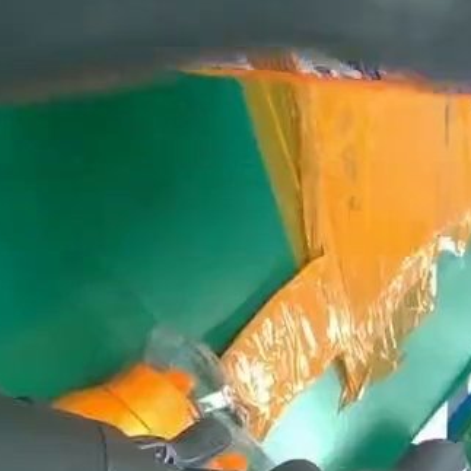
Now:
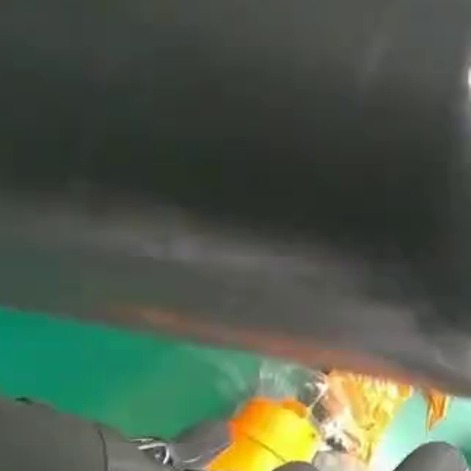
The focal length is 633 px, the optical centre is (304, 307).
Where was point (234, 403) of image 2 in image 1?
[118, 365]
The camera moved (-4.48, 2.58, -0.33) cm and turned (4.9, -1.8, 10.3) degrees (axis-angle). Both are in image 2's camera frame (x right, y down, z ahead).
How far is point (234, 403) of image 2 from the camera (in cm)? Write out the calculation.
Same point in image 1: (118, 365)
Lens distortion: small
Without the rotation = (118, 365) rotated by (-4.9, 1.8, -10.3) degrees = (155, 450)
Parallax in x = 155 - 234 = -79 px
Pixels from centre = 155 - 304 = -149 px
Depth = (focal length · move right - pixels from centre · move ahead) / parallax = (633 · (-4.48) - (-149) · (-0.33)) / (-79) = (-2835.84 - 49.17) / (-79) = -2885.01 / (-79) = 36.5 cm
